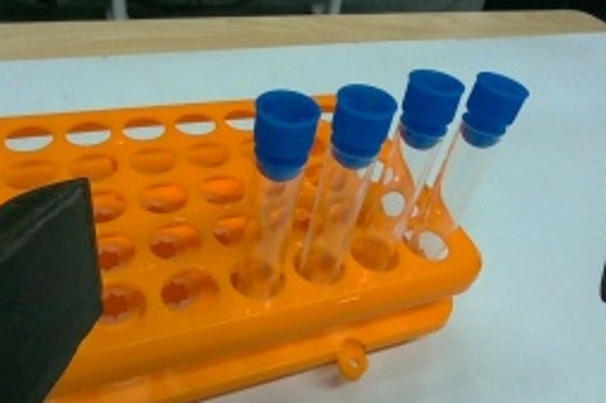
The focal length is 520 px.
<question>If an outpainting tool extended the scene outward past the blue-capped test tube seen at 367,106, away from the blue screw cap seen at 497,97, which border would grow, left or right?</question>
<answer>left</answer>
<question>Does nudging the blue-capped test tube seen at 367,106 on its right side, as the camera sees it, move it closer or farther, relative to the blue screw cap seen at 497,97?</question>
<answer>farther</answer>
